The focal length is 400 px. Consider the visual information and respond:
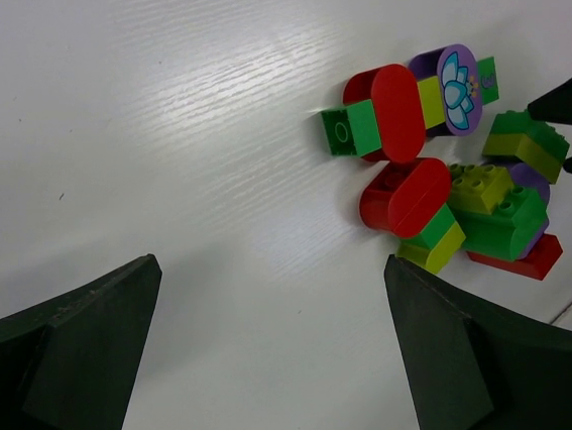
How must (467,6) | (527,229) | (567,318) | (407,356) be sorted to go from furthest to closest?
(567,318) → (467,6) → (527,229) → (407,356)

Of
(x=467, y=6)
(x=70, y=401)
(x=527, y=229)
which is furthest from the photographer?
(x=467, y=6)

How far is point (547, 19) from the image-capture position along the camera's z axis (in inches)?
13.74

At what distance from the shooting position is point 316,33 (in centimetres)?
25.4

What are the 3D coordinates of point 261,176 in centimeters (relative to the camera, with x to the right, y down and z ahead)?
(-1.5, -2.5, 25.2)

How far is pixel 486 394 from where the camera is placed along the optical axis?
7.5 cm

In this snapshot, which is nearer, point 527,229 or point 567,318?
point 527,229

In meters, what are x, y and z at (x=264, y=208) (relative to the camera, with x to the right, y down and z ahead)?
(-0.014, -0.004, 0.256)

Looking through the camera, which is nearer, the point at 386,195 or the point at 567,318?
the point at 386,195

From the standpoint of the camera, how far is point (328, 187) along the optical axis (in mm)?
274

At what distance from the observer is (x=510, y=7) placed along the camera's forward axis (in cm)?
32.7

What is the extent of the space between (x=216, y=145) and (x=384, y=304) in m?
0.182

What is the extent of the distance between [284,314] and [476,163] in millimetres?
209

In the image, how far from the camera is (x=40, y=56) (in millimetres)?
192

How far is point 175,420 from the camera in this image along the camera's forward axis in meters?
0.249

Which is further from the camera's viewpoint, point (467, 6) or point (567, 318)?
point (567, 318)

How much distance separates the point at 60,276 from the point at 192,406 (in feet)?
0.384

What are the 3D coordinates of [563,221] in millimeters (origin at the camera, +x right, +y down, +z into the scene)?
(288, 7, 405)

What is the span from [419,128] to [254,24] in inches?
4.88

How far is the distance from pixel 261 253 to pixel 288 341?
0.069 meters

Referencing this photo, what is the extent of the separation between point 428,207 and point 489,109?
0.415 feet

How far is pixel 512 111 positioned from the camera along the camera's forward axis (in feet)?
1.089

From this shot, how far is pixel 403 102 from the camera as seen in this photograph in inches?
9.96
